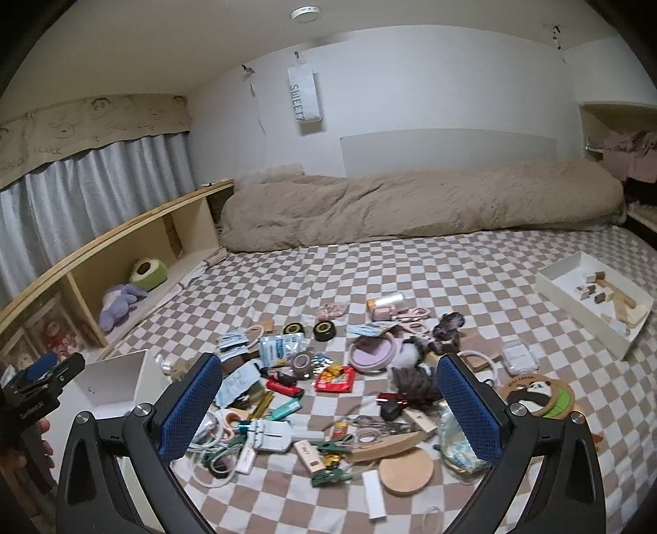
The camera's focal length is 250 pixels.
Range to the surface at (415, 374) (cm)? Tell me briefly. The surface at (415, 374) sits 33.1 cm from the camera.
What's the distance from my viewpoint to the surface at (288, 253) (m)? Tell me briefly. Seen from the camera, the surface at (288, 253) lies at a depth of 0.973 m.
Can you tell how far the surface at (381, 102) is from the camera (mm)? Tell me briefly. The camera is separated from the surface at (381, 102) by 929 mm.
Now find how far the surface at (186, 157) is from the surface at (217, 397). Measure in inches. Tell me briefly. Going straight from the surface at (217, 397) to the surface at (186, 157) covers 53.8 in.
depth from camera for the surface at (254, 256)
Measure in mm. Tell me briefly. Relative to the camera, the surface at (254, 256) sits at a depth of 980 mm.
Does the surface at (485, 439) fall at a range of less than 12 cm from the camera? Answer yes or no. yes
